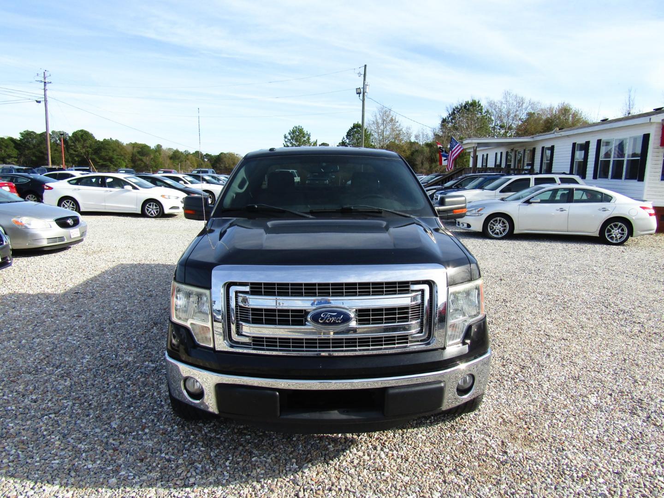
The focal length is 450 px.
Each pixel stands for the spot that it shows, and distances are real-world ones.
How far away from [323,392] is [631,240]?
1291 cm

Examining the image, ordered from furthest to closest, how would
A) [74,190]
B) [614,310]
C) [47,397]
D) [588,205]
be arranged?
1. [74,190]
2. [588,205]
3. [614,310]
4. [47,397]

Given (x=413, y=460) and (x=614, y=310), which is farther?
(x=614, y=310)

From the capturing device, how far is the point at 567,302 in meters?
5.89

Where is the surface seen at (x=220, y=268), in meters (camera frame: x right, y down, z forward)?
(-0.57, 0.10, 2.30)

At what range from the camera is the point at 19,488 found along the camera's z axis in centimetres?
234

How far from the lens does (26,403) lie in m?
3.19

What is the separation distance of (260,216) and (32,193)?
58.2ft

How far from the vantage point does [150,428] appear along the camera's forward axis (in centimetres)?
288

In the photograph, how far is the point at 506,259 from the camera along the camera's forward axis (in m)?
8.77

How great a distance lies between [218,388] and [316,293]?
0.69 m

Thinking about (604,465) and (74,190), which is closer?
(604,465)

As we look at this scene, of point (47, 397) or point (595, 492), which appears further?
point (47, 397)

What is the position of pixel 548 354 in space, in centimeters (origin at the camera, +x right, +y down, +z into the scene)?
(200, 98, 417)

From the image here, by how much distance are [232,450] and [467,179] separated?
63.9 feet

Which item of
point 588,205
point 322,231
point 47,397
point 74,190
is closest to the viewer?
point 322,231

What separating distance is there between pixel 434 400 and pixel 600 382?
2.14 m

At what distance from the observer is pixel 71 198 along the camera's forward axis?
1525 cm

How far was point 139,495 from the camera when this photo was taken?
2.32 m

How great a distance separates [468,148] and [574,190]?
25411mm

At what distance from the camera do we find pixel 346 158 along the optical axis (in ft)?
12.7

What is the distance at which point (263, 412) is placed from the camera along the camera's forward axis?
2248 millimetres

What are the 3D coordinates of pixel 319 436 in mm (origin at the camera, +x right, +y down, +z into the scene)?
(-78, 1192, 2873)
